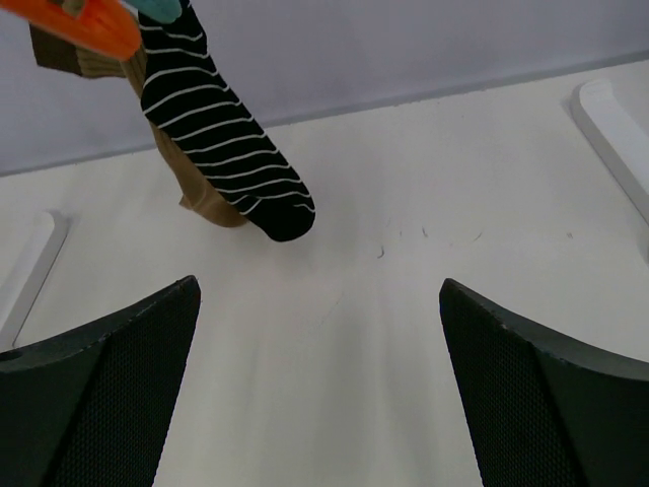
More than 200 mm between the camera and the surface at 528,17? yes
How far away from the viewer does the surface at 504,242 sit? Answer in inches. 12.7 in
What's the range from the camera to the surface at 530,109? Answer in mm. 398 mm
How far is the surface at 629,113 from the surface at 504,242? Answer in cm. 18.0 cm
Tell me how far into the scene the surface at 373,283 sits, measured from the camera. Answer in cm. 33.4 cm
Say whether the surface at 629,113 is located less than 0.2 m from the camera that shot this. no
